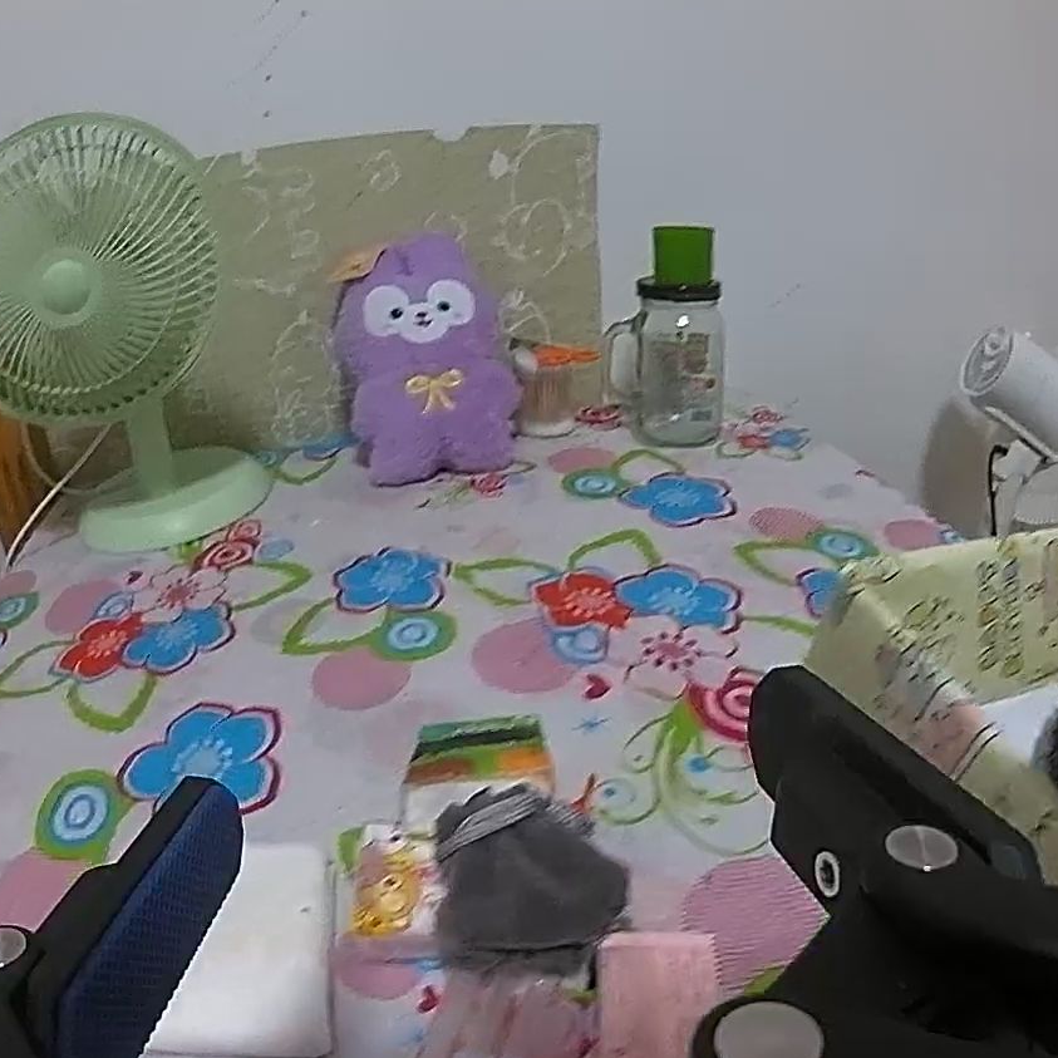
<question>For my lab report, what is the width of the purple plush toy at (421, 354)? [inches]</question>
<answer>I'd put it at 5.1 inches.</answer>
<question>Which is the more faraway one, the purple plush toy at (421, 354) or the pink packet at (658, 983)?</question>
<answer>The purple plush toy, it's more distant.</answer>
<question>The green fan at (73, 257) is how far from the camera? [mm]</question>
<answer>Roughly 384 millimetres from the viewpoint.</answer>
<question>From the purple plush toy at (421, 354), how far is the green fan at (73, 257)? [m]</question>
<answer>Just about 0.283 metres.</answer>
